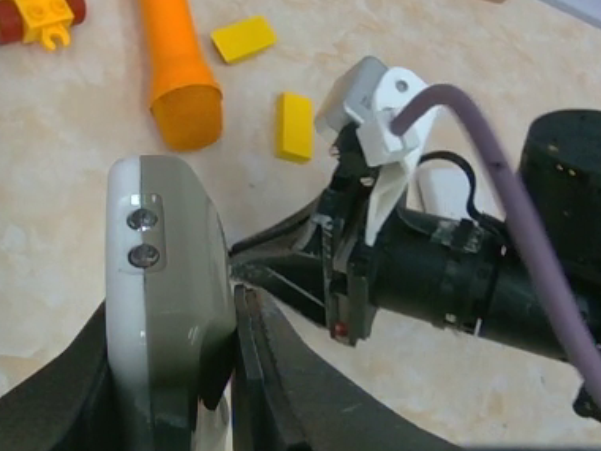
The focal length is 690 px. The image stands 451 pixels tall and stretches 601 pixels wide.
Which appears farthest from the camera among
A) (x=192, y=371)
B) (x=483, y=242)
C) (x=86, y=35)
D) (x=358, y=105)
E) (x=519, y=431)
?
(x=519, y=431)

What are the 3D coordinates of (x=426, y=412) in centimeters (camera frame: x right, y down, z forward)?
(8.7, 13.3, 50.8)

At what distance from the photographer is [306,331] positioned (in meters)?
0.47

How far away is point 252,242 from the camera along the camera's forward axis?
1.408 ft

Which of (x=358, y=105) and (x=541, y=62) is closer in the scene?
(x=358, y=105)

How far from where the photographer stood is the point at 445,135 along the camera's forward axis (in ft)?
2.00

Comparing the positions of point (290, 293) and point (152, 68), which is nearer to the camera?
point (290, 293)

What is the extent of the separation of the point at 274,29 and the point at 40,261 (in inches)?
10.69

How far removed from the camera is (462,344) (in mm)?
547

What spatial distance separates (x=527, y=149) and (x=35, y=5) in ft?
0.97

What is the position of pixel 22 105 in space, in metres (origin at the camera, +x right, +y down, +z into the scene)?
(-0.176, -0.076, 0.411)

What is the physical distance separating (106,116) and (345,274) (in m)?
0.20

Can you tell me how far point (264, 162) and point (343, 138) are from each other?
192mm

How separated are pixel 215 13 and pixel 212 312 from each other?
44.8 centimetres

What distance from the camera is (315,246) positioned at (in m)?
0.37

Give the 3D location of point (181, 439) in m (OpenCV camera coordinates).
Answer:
(-0.020, 0.035, 0.111)

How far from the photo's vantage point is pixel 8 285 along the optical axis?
1.225 feet

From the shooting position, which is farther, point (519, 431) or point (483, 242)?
point (519, 431)

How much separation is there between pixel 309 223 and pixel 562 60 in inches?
19.03

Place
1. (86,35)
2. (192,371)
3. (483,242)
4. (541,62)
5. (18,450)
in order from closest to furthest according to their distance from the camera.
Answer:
1. (18,450)
2. (192,371)
3. (483,242)
4. (86,35)
5. (541,62)

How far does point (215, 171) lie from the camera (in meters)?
0.47

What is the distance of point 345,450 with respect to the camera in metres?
0.08

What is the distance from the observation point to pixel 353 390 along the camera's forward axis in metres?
0.10
